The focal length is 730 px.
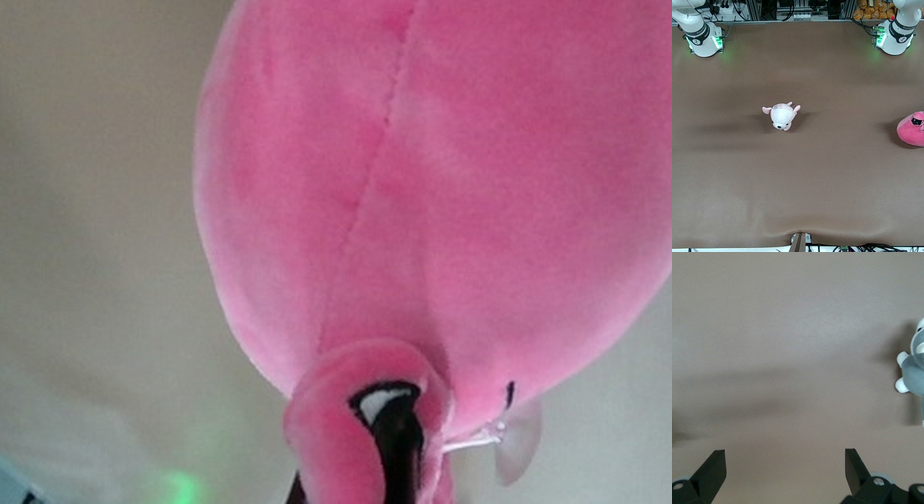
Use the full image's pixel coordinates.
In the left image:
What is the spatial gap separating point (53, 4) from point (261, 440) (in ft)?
1.50

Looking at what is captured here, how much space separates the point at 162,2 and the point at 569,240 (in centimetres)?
21.7

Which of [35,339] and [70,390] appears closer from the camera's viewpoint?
[35,339]

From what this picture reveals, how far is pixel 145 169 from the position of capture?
1.317ft

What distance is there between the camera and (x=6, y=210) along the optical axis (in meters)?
0.48

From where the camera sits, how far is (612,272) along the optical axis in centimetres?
16.5

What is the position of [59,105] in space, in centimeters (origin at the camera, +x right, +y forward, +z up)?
(-13.9, 38.1, 7.4)

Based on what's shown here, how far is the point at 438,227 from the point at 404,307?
1.9cm

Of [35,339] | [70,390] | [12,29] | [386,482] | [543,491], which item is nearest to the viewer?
[386,482]

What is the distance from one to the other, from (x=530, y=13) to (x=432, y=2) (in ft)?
0.07

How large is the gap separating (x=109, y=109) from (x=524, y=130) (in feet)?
0.89

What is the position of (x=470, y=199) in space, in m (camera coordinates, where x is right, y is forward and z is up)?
(0.029, 0.153, 0.011)

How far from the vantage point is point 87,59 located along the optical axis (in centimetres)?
34.7

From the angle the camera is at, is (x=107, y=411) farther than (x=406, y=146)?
Yes

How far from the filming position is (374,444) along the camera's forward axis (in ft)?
0.44

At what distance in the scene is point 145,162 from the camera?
15.62 inches

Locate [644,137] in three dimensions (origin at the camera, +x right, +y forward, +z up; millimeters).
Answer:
(70, 159, 26)

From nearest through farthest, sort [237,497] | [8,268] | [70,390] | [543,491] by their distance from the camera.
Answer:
[8,268] → [543,491] → [70,390] → [237,497]

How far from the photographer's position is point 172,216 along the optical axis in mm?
430

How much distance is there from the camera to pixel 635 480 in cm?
52.7

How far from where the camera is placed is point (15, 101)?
1.278 ft

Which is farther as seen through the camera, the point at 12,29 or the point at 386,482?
the point at 12,29

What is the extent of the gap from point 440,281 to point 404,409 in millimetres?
28
